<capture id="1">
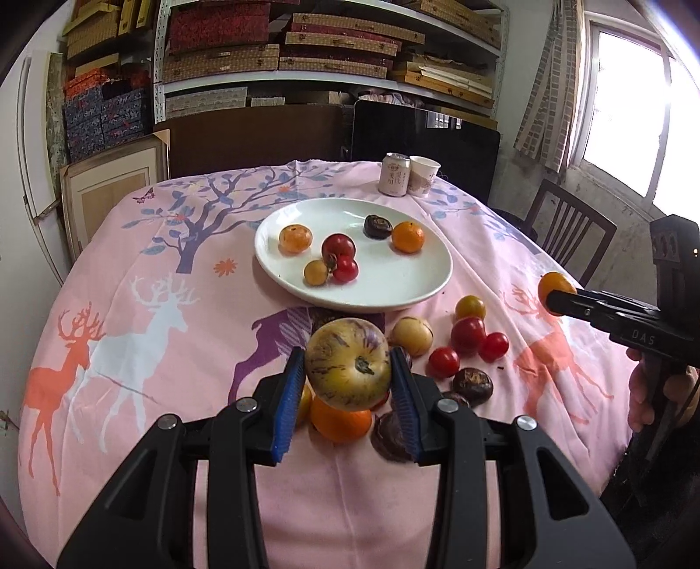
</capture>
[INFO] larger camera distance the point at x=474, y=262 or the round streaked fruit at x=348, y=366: the point at x=474, y=262
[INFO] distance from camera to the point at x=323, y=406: 6.7 in
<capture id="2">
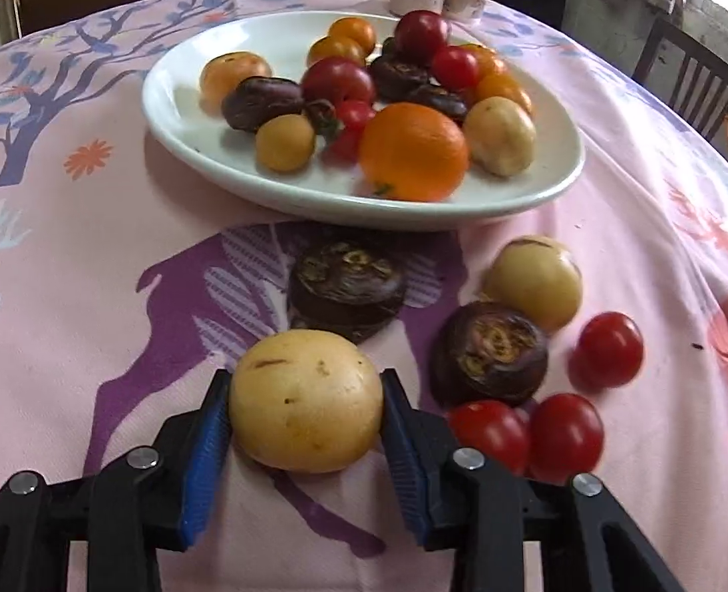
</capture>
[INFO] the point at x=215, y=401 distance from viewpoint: 3.9 in
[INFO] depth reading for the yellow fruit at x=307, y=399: 3.8 in
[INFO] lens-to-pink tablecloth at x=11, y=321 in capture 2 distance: 4.9 in
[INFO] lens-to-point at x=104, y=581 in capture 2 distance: 1.6 in
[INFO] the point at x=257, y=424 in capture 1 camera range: 2.8 in
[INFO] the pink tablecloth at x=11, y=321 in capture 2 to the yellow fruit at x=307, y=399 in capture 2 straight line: 5.4 in
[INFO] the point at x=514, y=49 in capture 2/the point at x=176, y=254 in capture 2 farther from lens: the point at x=514, y=49 in capture 2
